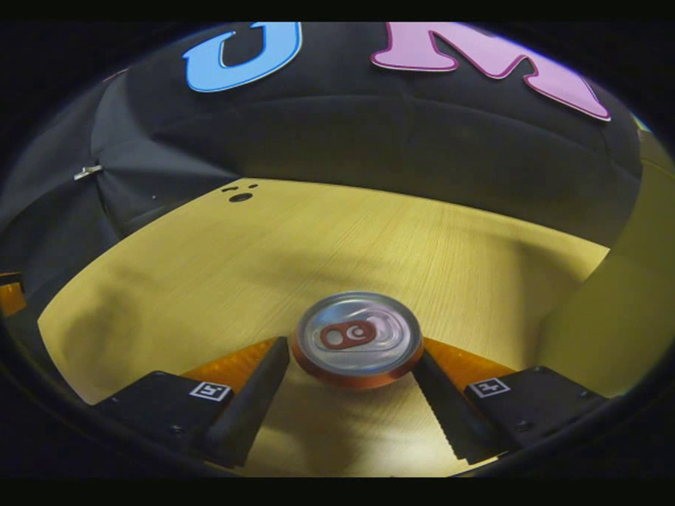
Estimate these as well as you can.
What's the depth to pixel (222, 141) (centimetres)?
48.2 cm
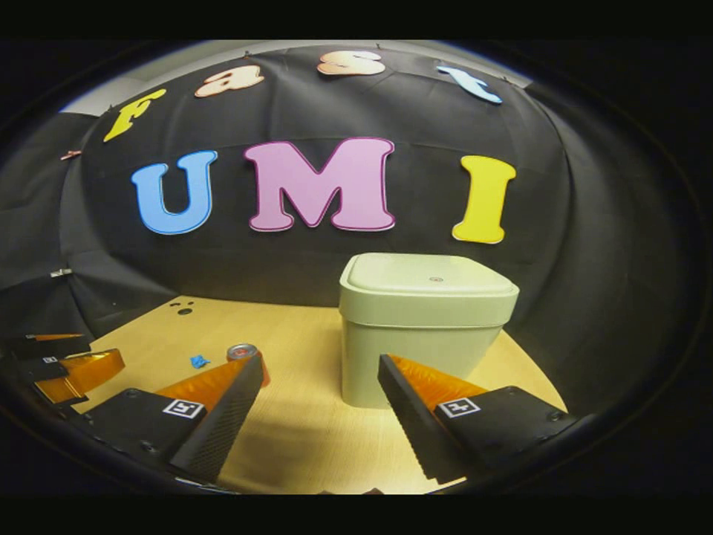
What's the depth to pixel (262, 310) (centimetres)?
74.9 cm
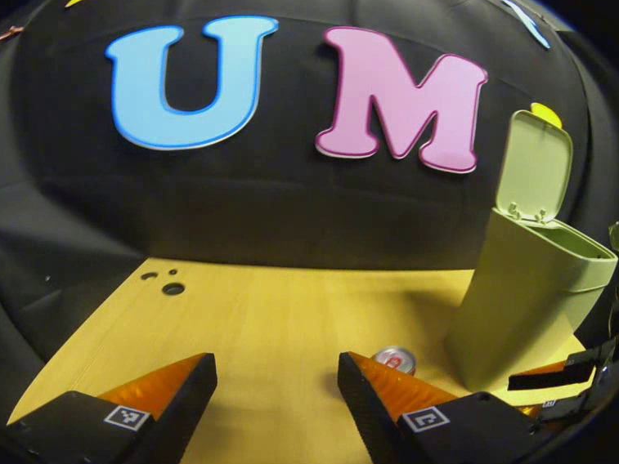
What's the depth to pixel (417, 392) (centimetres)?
9.4 cm
